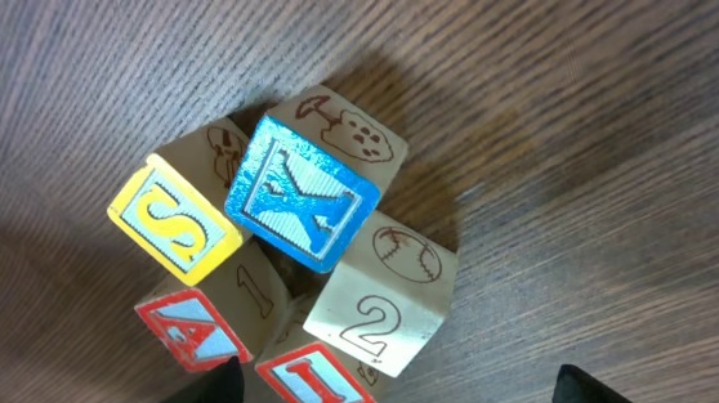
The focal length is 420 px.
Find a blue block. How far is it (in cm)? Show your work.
Position in the image: (303, 201)
Edge pixels: (242, 162), (354, 232)
Span in the image = √((354 − 242)² + (232 − 162)²) = 132 px
True span ≈ 2.9 cm
Depth = focal length × true span ÷ span in the image = 420 × 2.9 ÷ 132 = 9.2 cm
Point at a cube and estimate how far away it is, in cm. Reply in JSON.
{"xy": [378, 316], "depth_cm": 10.7}
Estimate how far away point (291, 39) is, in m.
0.10
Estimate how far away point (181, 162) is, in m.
0.10
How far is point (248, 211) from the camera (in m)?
0.10
